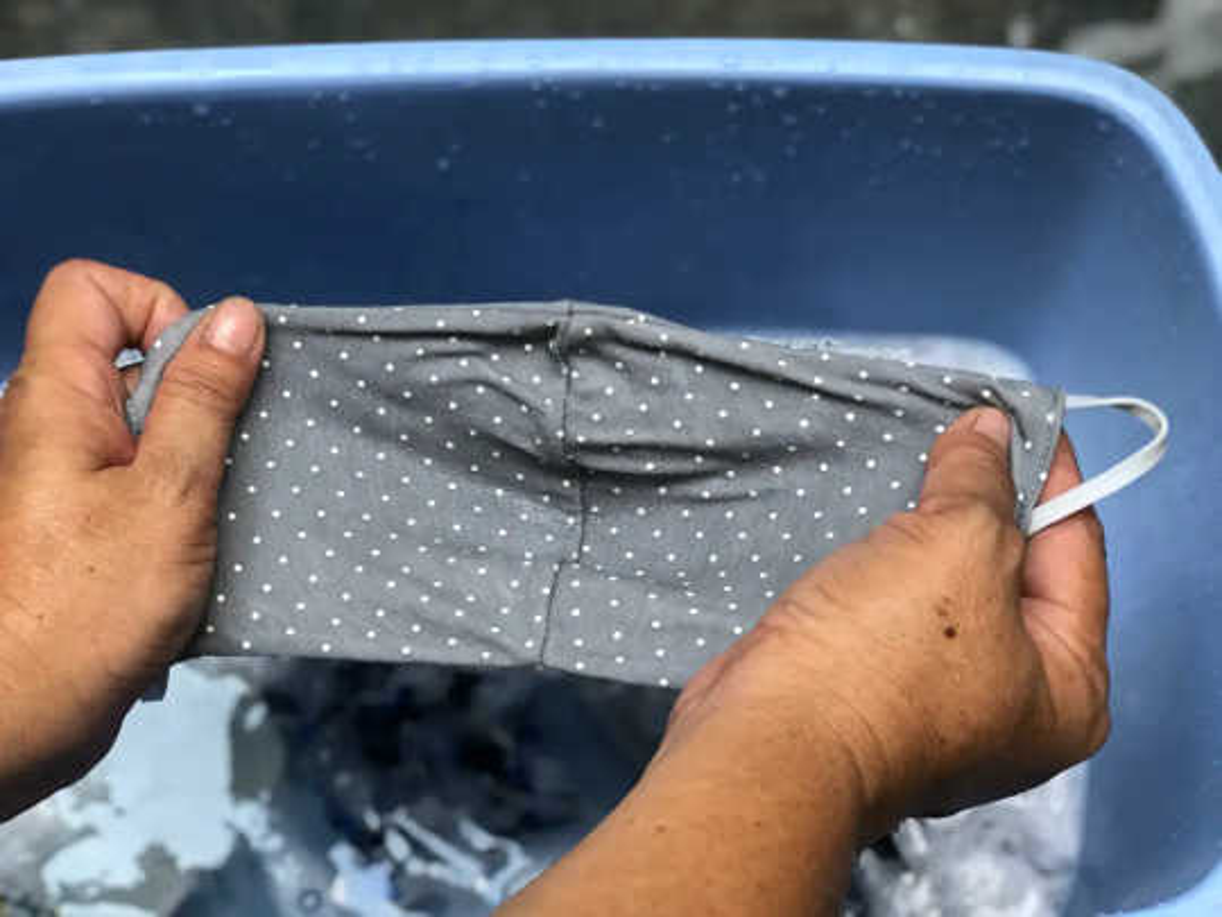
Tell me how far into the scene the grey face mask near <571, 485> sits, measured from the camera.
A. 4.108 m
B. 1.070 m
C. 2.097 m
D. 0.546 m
D
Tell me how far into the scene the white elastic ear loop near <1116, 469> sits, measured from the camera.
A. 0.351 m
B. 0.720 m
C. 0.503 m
C
